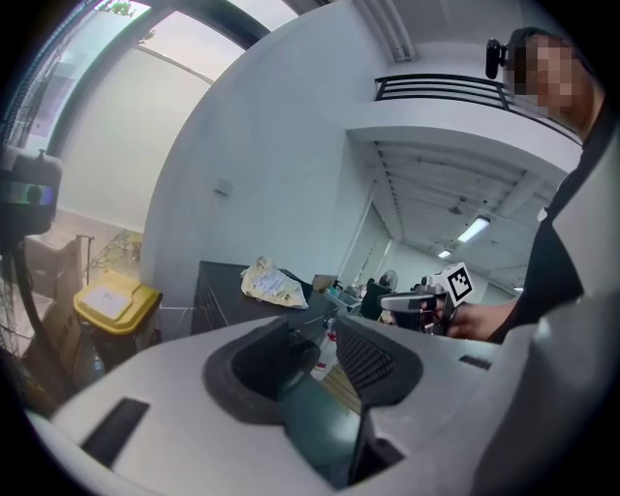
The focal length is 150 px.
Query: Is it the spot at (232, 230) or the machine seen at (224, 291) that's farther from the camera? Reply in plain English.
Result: The spot at (232, 230) lies farther out.
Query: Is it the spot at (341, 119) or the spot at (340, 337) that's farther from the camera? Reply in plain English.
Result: The spot at (341, 119) lies farther out.
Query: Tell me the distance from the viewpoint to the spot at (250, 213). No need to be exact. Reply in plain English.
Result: Its depth is about 98 cm.
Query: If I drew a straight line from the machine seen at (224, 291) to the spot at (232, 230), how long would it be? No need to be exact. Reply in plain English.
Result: Approximately 56 cm.
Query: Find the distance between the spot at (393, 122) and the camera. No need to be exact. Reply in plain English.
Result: About 101 cm.
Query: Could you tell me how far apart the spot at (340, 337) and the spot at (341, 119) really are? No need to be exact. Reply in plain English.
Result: Somewhere around 184 cm.
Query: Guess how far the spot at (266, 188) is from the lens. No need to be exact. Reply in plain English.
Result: About 100 cm from the camera.
